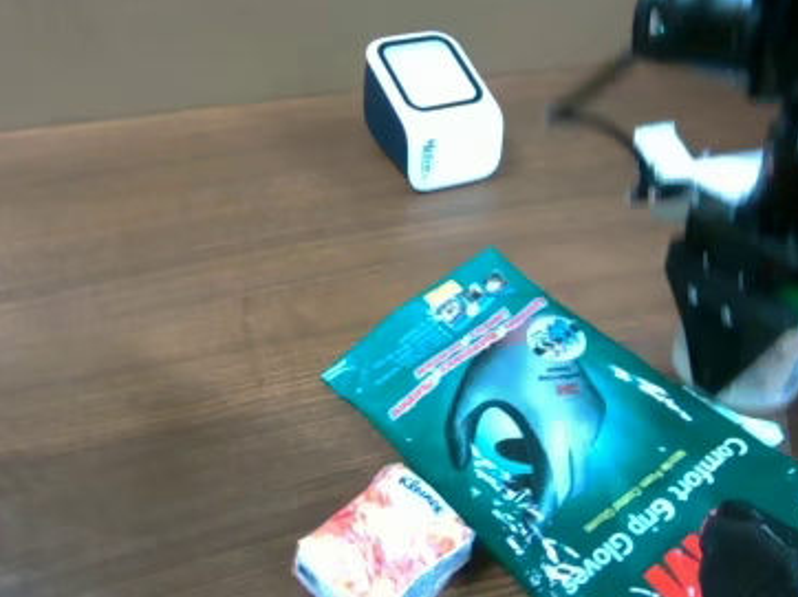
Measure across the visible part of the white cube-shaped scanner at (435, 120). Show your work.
Physical size: about 13.9 cm
Edges: (393, 35), (466, 181)
Size in pixels = sqrt((466 - 393)^2 + (181 - 35)^2) = 163 px
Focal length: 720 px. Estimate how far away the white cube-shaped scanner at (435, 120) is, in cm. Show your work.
Distance from the camera = focal length * physical size / size in pixels = 720 * 13.9 / 163 = 61.4 cm
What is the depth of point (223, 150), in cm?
64.3
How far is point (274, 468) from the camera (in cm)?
39.3
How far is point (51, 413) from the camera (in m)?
0.418
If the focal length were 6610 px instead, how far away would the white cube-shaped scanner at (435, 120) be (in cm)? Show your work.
Distance from the camera = focal length * physical size / size in pixels = 6610 * 13.9 / 163 = 563.7 cm
